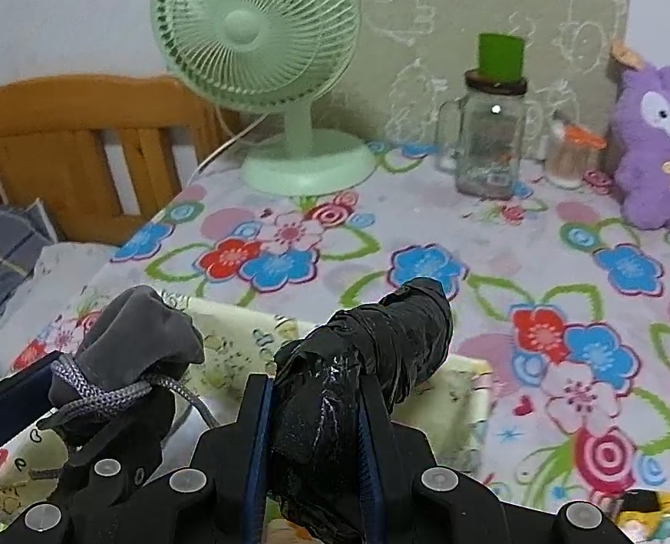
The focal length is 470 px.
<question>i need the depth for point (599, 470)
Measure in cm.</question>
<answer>25.7 cm.</answer>
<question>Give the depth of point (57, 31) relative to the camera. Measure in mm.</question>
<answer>674 mm.</answer>
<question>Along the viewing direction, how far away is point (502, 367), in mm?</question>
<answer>336 mm.</answer>
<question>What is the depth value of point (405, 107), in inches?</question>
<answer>25.0 in.</answer>
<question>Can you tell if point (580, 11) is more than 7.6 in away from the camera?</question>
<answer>Yes.</answer>
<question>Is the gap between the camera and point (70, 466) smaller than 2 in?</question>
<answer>No.</answer>
